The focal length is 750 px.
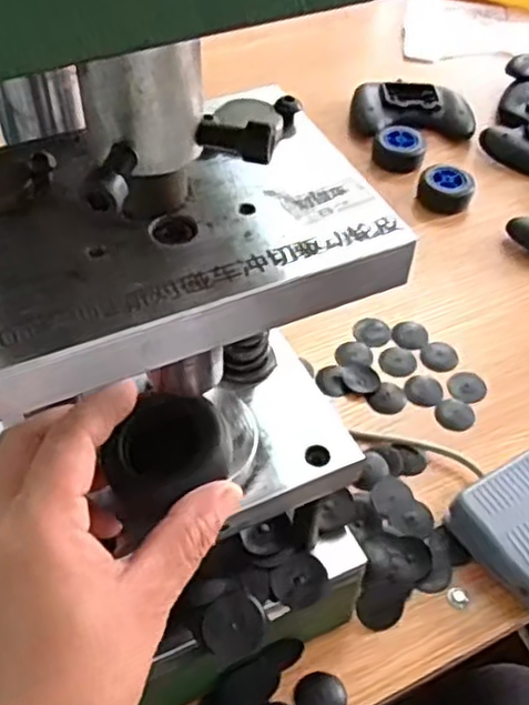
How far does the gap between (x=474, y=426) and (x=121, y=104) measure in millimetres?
422

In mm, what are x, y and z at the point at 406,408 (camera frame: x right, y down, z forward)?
(110, 44, 577)

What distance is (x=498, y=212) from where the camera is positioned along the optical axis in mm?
750

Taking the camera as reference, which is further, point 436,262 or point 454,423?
point 436,262

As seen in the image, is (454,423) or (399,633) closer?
(399,633)

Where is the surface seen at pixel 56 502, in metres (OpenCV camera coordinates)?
(-0.066, 0.048, 0.239)

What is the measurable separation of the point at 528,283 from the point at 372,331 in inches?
6.72

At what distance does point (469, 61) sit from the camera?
3.028 feet

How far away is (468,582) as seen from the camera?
48.0 cm

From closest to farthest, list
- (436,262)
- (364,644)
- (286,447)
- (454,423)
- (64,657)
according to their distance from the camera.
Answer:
(64,657), (286,447), (364,644), (454,423), (436,262)

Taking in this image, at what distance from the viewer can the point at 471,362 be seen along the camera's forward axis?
0.62 meters

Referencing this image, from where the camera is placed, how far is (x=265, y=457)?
34.0 centimetres

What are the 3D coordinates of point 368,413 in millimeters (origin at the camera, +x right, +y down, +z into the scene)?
(80, 48, 572)

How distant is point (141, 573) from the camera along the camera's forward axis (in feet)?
0.82

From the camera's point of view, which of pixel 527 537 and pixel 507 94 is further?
pixel 507 94

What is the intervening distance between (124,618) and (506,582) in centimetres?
30.8

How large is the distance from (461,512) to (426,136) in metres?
0.49

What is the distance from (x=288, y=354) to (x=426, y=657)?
8.05 inches

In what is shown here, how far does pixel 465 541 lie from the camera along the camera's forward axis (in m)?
0.49

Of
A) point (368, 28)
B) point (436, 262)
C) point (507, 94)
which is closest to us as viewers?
point (436, 262)

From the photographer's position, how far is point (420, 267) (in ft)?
2.28

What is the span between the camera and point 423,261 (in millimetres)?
701
